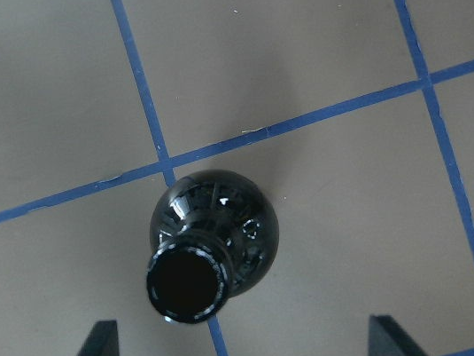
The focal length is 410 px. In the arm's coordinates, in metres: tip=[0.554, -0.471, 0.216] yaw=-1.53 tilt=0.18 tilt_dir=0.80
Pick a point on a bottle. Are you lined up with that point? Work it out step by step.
Bottle: at (214, 227)
Where the gripper would land: (248, 281)
Gap right in the picture ~ -0.014 m
Gap up in the picture ~ 0.036 m
Picture right, in the arm's axes = (cos(yaw), sin(yaw)) = (cos(-1.53), sin(-1.53)) = (0.041, -0.999)
Picture up, in the arm's axes = (-sin(yaw), cos(yaw)) = (0.999, 0.041)
Move = gap right * picture right + gap up * picture up = -0.014 * (0.041, -0.999) + 0.036 * (0.999, 0.041) = (0.035, 0.015) m
Goal = tip + move = (0.554, -0.471) + (0.035, 0.015) = (0.589, -0.456) m
Distance to move = sqrt(0.035**2 + 0.015**2) = 0.038 m
Lined up (within 0.02 m)? 0.038 >= 0.02, so no
